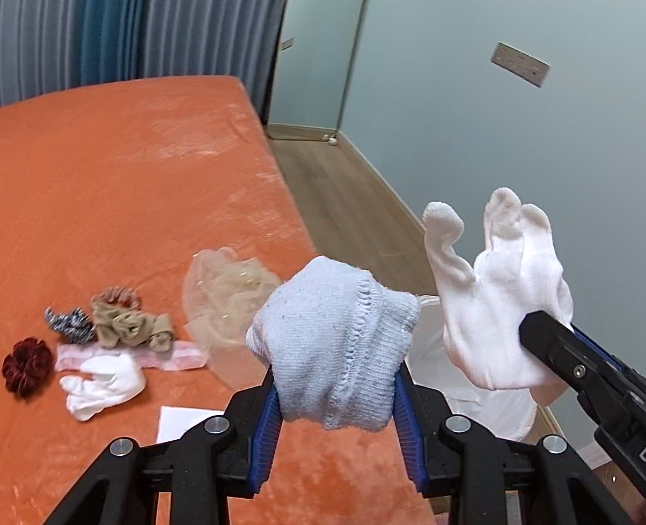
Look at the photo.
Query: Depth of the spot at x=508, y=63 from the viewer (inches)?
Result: around 35.6 in
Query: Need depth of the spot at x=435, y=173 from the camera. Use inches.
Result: around 53.9 in
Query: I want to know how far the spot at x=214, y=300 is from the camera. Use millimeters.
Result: around 375 mm
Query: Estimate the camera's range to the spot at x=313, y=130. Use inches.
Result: around 83.7 in
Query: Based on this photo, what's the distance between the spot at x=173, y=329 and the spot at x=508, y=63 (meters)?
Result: around 1.295 m
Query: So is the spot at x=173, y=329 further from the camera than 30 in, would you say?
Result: no
